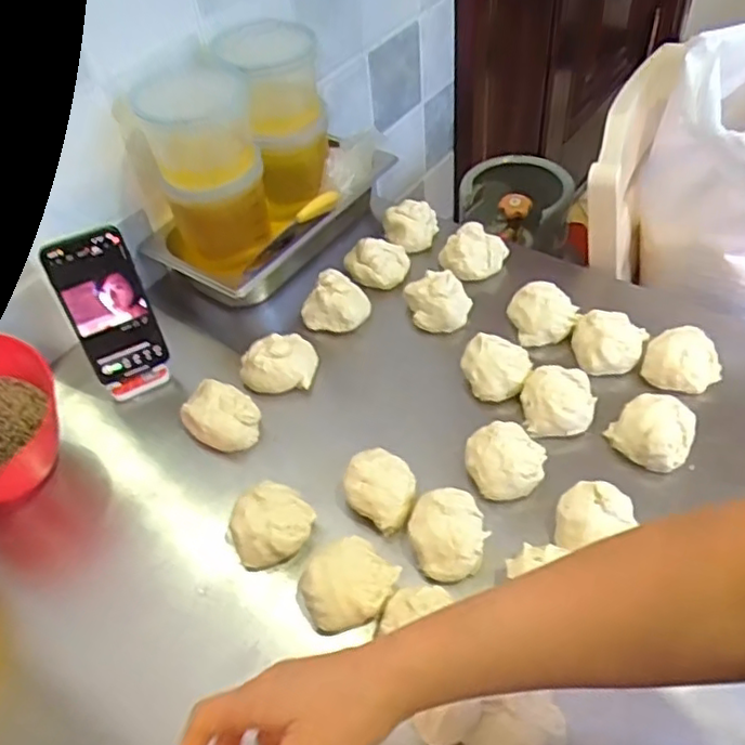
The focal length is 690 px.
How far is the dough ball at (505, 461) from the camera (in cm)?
62.5
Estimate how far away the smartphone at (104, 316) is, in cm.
69.0
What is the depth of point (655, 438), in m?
0.607
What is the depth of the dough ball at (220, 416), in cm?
69.1
